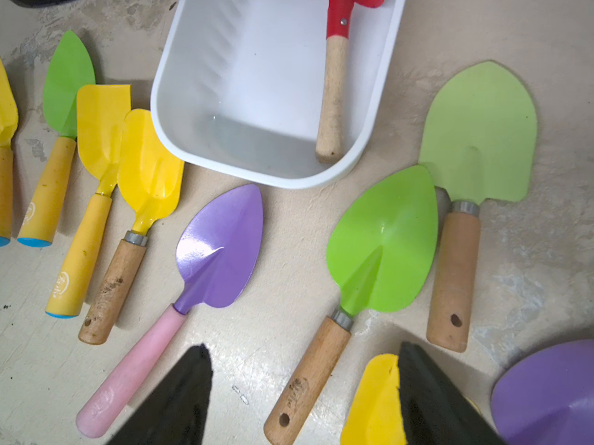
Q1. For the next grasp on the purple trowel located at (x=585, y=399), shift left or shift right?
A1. Right

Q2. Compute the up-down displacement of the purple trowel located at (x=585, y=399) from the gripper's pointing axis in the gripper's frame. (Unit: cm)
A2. Down by 10.2 cm

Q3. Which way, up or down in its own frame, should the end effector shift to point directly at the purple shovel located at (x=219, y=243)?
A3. Down

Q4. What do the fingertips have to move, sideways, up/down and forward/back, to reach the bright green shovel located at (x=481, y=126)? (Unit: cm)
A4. Right by 13.3 cm, up by 2.2 cm, forward by 16.7 cm

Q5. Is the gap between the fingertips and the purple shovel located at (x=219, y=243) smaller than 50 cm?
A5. Yes

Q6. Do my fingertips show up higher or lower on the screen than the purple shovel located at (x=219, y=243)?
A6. Lower

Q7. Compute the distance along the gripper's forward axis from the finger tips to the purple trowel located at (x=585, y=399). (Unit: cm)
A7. 5.3 cm

